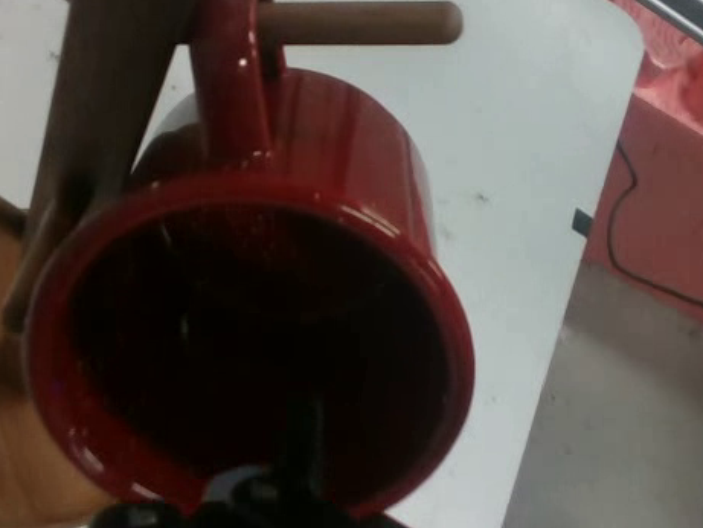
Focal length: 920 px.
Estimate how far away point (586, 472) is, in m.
1.18
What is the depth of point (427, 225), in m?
0.22
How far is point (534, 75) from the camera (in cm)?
64.5
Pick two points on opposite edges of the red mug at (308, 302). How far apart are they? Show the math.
Actual span ≈ 8.5 cm
Edges: (121, 199), (470, 391)
Span in pixels = √((470 − 121)² + (391 − 199)²) = 398 px
